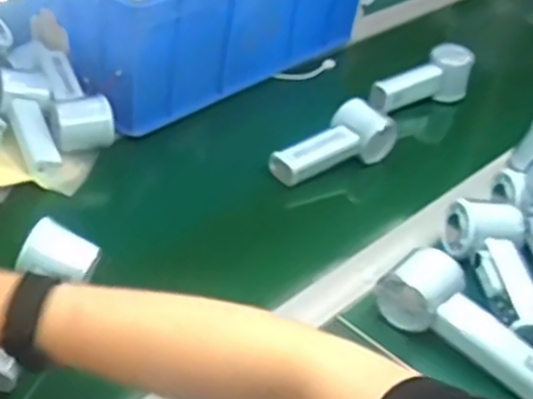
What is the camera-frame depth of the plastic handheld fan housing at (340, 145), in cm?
80.9
